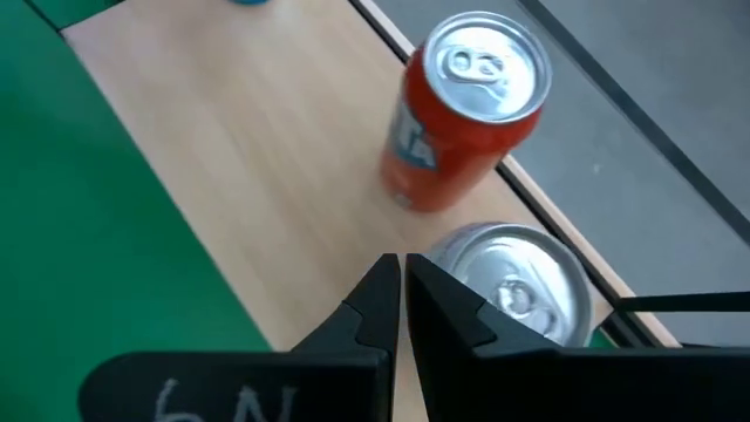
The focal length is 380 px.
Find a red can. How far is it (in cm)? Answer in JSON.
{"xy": [462, 111], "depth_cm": 15.2}
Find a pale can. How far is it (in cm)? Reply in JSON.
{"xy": [515, 281], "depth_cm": 13.5}
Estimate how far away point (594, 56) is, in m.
1.402
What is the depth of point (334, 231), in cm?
25.8
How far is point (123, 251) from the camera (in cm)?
28.4
